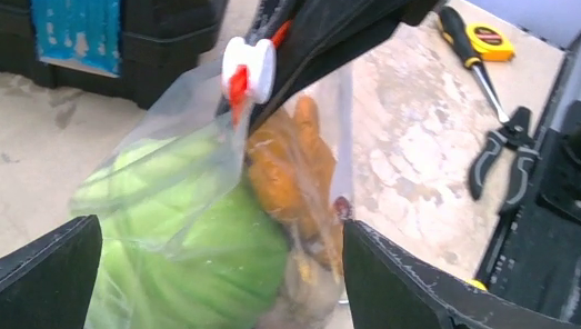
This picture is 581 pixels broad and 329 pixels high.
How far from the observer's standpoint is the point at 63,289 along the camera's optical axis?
11.3 centimetres

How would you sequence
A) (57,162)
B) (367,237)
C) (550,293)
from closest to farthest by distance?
(367,237), (57,162), (550,293)

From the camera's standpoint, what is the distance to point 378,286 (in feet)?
0.370

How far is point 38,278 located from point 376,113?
18.21 inches

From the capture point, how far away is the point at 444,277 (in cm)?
10.2

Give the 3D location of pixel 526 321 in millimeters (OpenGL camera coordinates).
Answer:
(37, -25, -80)

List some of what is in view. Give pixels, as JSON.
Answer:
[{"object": "zip-top bag", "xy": [172, 131]}]

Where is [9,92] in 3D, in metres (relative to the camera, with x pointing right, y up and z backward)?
(-0.264, 0.067, -0.422)

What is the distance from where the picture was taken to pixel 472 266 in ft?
1.437

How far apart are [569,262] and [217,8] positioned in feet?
1.260

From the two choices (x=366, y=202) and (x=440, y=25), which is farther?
(x=440, y=25)

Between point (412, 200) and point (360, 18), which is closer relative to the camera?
point (360, 18)

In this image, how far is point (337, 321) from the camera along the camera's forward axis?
373 millimetres

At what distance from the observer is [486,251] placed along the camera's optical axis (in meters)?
0.451

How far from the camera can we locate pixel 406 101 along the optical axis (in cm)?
55.8

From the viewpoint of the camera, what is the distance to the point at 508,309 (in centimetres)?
8.7

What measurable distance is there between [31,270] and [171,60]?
301 millimetres

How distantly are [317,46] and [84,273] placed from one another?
0.094 metres
